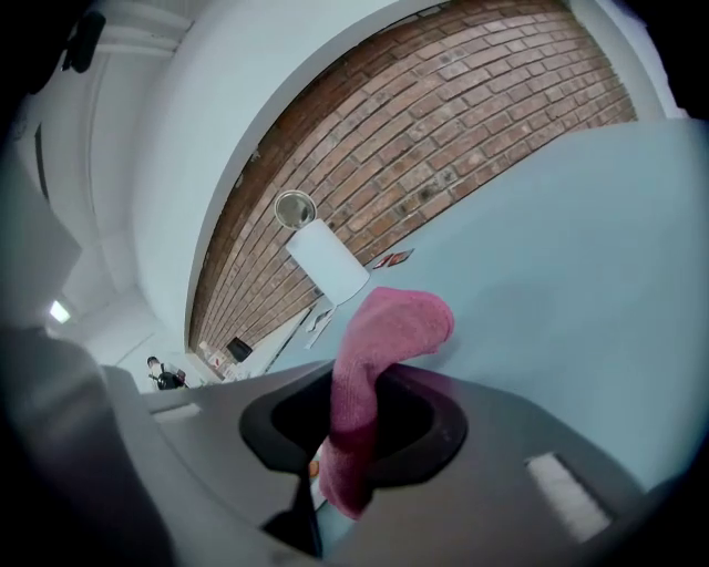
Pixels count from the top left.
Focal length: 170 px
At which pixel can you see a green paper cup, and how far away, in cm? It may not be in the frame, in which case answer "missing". missing
